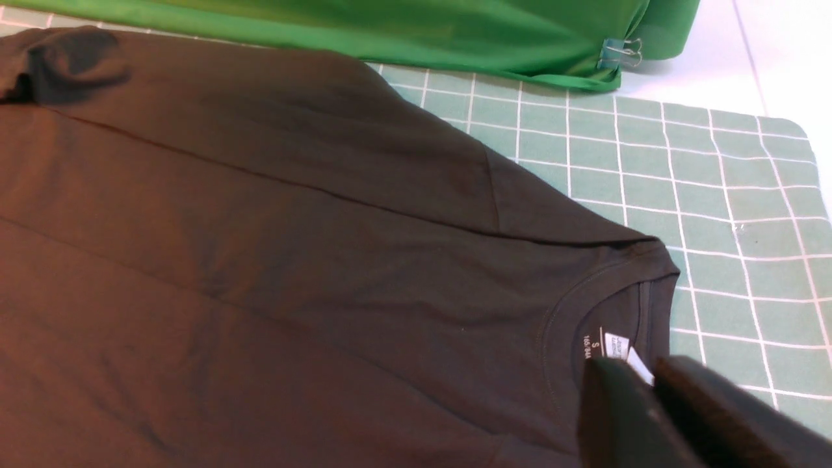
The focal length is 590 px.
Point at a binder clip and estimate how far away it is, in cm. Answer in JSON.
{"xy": [619, 49], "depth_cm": 59.0}
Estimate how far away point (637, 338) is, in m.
0.442
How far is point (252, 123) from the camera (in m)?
0.545
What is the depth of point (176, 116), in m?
0.541
